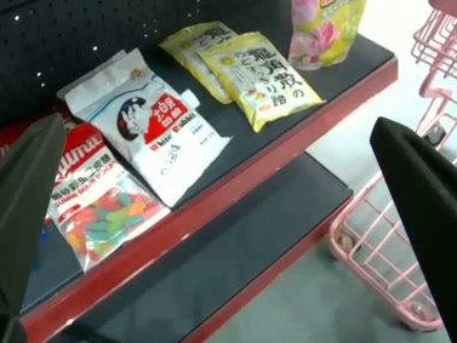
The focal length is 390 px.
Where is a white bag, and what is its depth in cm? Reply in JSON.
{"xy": [125, 99], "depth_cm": 55.6}
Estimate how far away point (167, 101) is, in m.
0.561
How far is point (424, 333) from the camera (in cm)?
89.9
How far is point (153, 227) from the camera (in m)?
0.496
